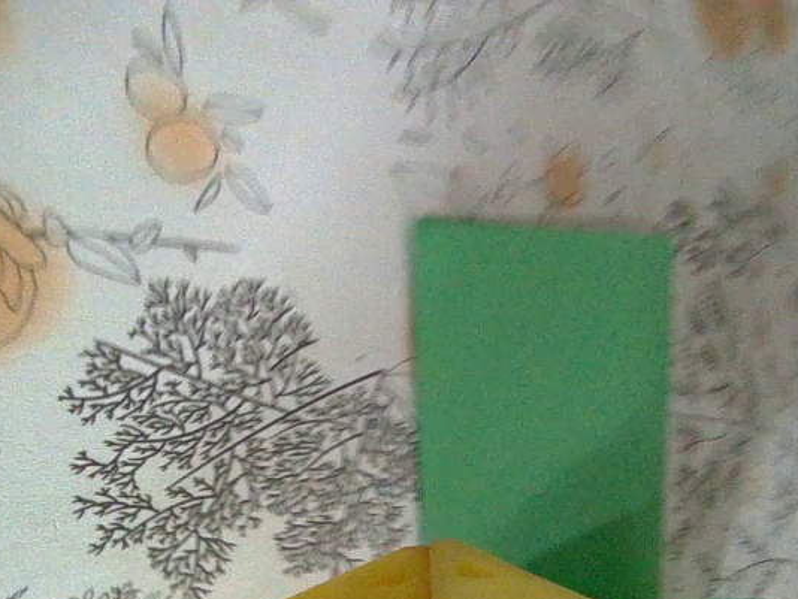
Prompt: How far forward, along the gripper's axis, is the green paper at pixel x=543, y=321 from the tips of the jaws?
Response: To be level with the green paper at pixel x=543, y=321, the gripper must still advance 8.1 centimeters.

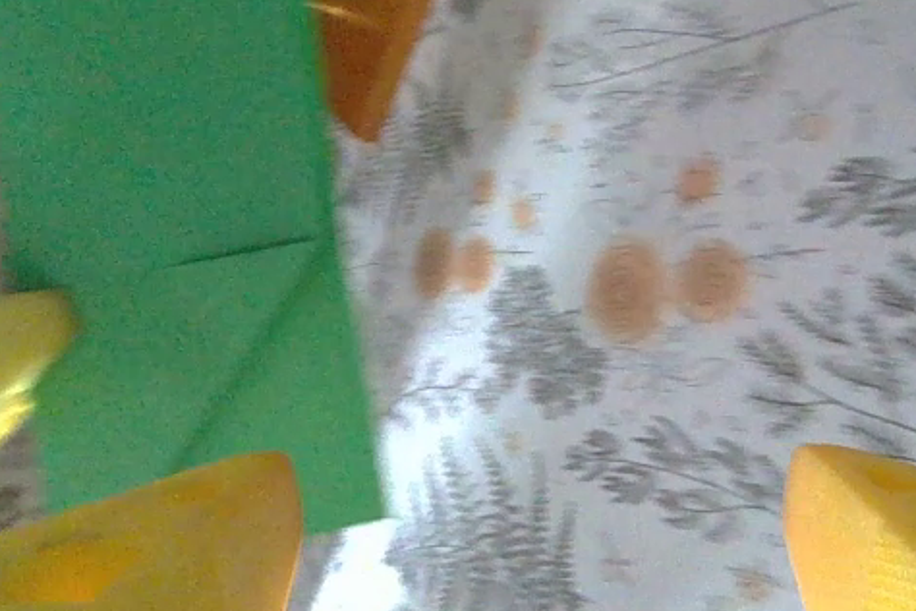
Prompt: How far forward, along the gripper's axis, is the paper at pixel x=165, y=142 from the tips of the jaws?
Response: To be level with the paper at pixel x=165, y=142, the gripper must still advance 14.4 centimeters.

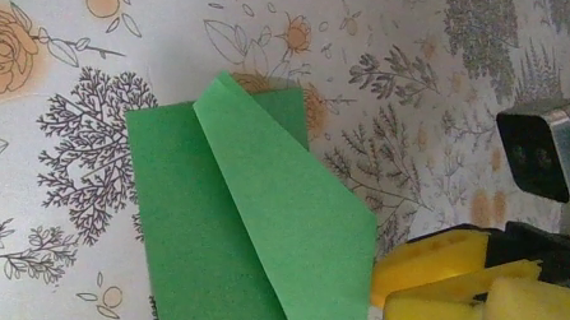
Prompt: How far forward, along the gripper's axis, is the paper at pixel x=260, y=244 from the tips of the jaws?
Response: To be level with the paper at pixel x=260, y=244, the gripper must still advance 9.4 centimeters.

